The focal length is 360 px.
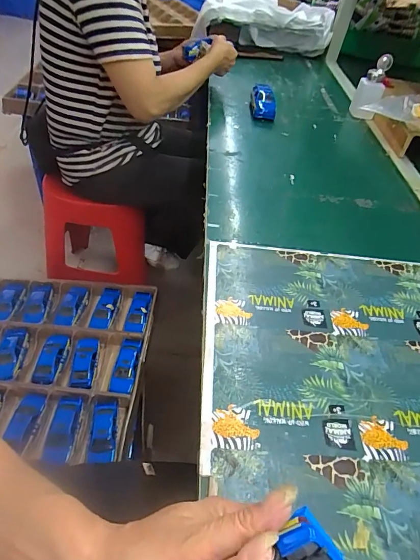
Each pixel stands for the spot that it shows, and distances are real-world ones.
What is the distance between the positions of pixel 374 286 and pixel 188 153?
2.218 feet

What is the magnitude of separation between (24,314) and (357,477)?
807mm

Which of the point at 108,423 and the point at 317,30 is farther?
the point at 317,30

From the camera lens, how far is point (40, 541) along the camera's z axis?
0.761 feet

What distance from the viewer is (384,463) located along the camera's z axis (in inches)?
13.24

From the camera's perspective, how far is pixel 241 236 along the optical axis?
54.2 centimetres

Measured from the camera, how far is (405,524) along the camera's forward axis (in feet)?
1.00

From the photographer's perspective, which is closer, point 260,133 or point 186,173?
point 260,133

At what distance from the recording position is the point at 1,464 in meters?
0.28

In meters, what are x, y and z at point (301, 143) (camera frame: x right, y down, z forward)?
(0.199, -0.297, 0.790)

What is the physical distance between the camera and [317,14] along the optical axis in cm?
127.4

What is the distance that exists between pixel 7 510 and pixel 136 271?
1.01m

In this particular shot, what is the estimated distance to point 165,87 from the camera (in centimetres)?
75.5

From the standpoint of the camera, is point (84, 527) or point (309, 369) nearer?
point (84, 527)

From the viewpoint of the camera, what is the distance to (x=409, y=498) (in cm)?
31.8

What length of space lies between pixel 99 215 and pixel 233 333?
713mm

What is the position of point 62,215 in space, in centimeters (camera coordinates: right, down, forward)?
(-41.8, -18.1, 102.7)

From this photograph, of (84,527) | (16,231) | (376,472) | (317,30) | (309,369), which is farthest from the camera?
(16,231)

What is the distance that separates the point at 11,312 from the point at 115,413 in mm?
398

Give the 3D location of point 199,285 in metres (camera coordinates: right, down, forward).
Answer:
(-0.039, 0.022, 1.366)

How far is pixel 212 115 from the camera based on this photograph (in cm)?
85.8

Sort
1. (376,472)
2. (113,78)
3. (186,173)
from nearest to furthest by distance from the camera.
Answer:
(376,472) → (113,78) → (186,173)

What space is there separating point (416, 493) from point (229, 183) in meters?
0.50
